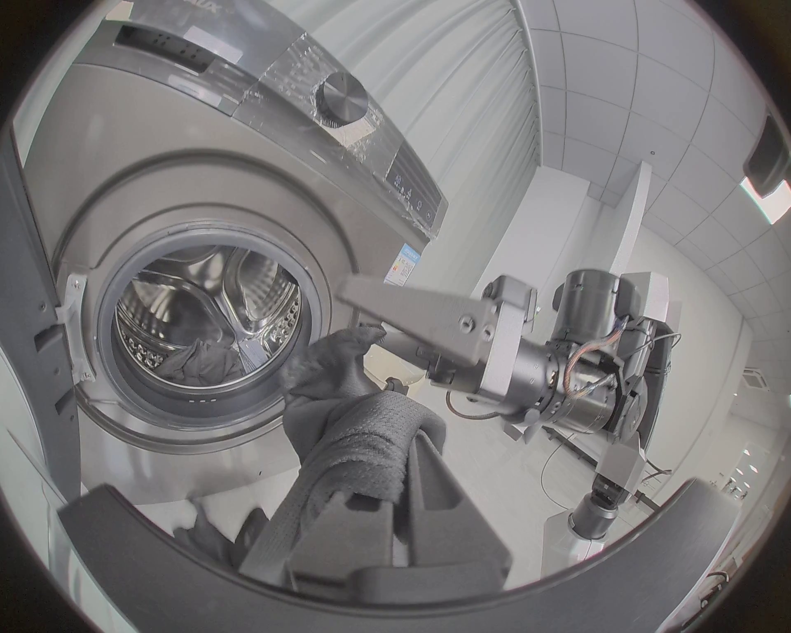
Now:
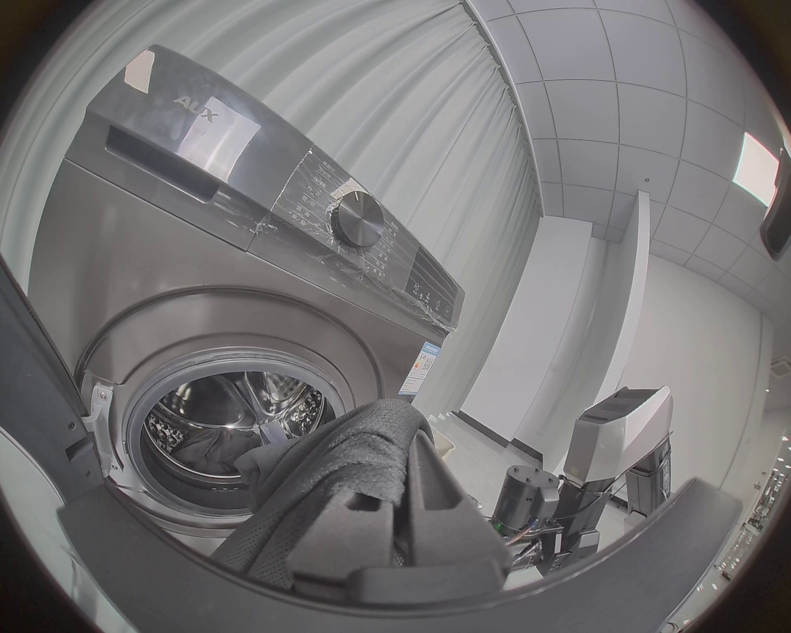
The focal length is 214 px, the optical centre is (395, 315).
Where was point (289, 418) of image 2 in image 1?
[268, 337]
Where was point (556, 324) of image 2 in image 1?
[539, 273]
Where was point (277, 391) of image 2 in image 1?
[256, 308]
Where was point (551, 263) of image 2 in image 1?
[541, 213]
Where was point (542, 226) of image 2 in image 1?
[538, 175]
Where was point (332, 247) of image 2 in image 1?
[315, 119]
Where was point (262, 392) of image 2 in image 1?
[241, 309]
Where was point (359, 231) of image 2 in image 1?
[343, 107]
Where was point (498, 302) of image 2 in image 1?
[484, 243]
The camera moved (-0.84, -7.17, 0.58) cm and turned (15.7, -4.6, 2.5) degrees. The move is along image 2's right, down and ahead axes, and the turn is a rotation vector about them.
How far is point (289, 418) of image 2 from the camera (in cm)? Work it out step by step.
Match in image 1: (268, 337)
Lens distortion: too large to triangulate
Depth ~ 55.0 cm
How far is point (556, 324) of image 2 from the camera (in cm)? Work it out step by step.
Match in image 1: (539, 273)
Lens distortion: too large to triangulate
Depth ~ 206.6 cm
